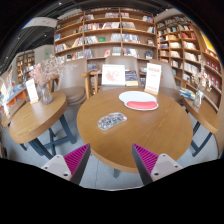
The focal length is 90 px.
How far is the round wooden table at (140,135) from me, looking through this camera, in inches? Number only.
11.0
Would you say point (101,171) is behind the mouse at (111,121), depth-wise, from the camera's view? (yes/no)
yes
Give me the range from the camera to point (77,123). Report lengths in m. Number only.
0.339
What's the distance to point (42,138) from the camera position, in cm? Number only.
82.8
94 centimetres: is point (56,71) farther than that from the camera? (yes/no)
no
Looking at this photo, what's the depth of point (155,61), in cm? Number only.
104.3
